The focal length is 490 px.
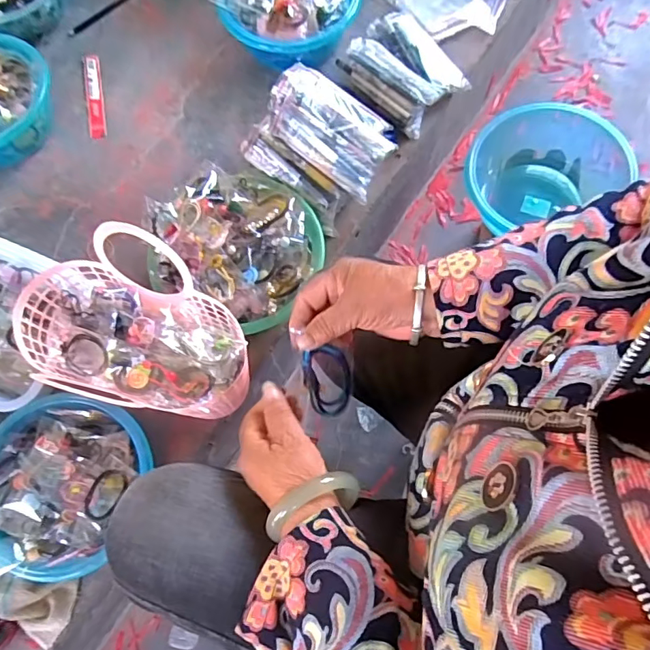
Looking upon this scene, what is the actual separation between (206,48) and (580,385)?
0.94m

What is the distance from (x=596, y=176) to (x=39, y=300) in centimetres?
99.2

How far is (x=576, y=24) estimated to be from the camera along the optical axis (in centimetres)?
119.3

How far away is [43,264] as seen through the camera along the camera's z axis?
2.340 ft

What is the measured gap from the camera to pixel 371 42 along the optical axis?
84.7cm

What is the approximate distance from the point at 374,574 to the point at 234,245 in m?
0.50

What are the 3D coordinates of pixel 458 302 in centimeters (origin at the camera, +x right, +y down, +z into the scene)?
(10.1, -1.4, 37.5)

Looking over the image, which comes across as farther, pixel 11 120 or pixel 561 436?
pixel 11 120

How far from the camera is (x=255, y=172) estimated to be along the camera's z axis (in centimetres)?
76.1

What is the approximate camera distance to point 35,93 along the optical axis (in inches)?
33.47

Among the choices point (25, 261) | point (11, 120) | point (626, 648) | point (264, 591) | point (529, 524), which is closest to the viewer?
point (626, 648)

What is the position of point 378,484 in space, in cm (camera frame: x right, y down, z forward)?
(9.3, 27.8, 81.1)

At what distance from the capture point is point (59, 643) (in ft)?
1.93

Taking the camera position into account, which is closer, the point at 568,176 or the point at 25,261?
the point at 25,261

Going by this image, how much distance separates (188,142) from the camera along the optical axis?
0.86 meters

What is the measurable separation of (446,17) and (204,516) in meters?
0.93

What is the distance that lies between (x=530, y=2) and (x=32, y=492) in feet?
3.83

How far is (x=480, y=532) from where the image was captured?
0.22 meters

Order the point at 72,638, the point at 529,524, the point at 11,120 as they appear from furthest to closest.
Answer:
the point at 11,120 → the point at 72,638 → the point at 529,524

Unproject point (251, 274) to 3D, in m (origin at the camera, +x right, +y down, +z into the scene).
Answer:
(-0.100, -0.062, 0.689)

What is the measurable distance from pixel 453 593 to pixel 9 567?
56.2 cm

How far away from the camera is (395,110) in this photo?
2.695ft

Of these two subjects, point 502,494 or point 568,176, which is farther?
point 568,176
